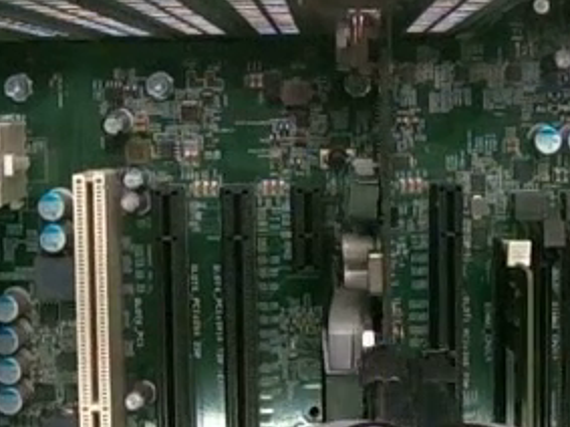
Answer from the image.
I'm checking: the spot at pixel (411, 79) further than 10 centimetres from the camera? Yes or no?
yes

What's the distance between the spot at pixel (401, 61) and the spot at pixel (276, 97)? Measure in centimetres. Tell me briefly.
Roughly 3.9 centimetres.

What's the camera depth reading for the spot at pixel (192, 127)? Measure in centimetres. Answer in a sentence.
I'd say 23.7 centimetres.

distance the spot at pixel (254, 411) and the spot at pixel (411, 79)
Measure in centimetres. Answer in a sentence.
I get 11.0 centimetres.

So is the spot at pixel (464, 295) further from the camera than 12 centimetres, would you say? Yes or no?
yes

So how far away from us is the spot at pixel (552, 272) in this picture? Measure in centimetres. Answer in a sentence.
The spot at pixel (552, 272) sits about 23.1 centimetres away.

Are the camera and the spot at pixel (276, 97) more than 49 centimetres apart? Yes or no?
no

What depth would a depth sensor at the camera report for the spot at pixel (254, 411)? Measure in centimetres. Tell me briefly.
Roughly 24.5 centimetres from the viewpoint.

